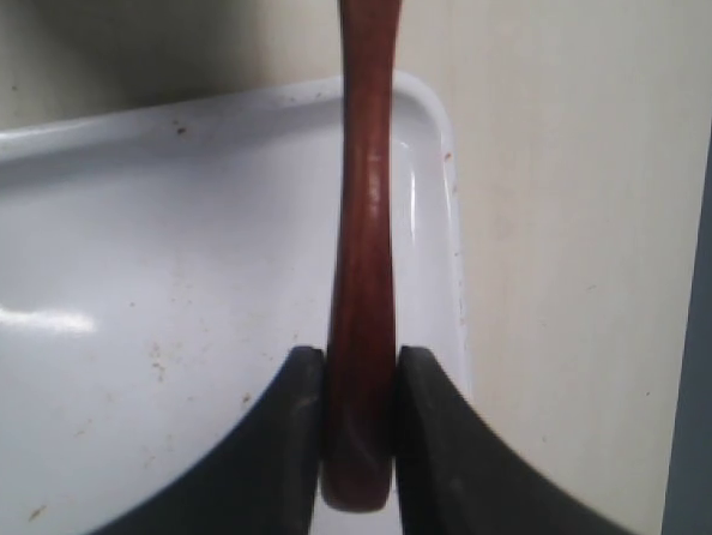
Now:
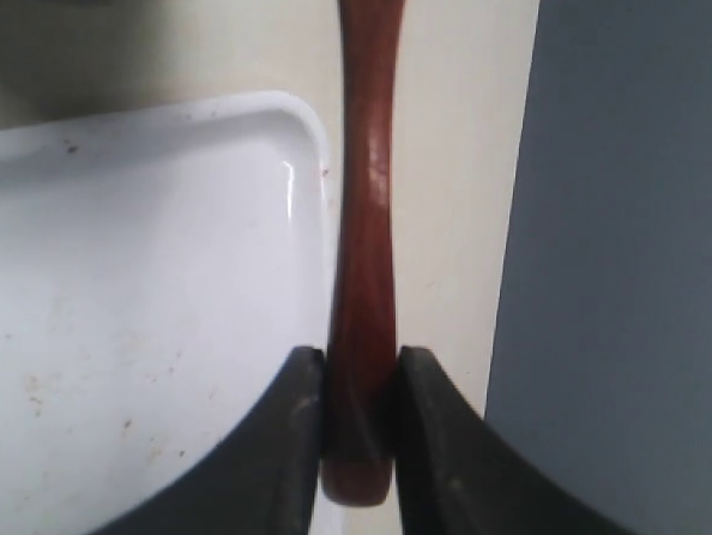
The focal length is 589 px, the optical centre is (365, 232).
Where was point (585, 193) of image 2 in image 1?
out of view
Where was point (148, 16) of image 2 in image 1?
[255, 2]
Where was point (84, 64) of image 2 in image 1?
[195, 52]
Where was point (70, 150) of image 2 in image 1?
[179, 131]
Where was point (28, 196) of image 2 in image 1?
[146, 175]
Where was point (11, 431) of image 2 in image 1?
[136, 392]
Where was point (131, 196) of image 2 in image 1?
[242, 177]
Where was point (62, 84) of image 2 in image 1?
[176, 71]
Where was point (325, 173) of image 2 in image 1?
[447, 157]
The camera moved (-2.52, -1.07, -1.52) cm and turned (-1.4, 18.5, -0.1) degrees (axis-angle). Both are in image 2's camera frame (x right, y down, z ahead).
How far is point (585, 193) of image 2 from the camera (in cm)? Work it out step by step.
In image 1: out of view, so can't triangulate
Depth by eye ≈ 38.5 cm
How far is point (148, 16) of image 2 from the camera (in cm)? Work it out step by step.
In image 1: (255, 2)
Lens distortion: small
With the camera's turn undone = (255, 2) rotated by (1.4, -18.5, 0.1) degrees = (35, -45)
Disparity in x = 35 - 148 = -113 px
Pixels from centre = 35 - 365 = -330 px
Depth = (focal length · move right - pixels from centre · move ahead) / disparity = (589 · (-2.52) - (-330) · (-1.52)) / (-113) = (-1484.28 - 501.6) / (-113) = -1985.88 / (-113) = 17.6 cm
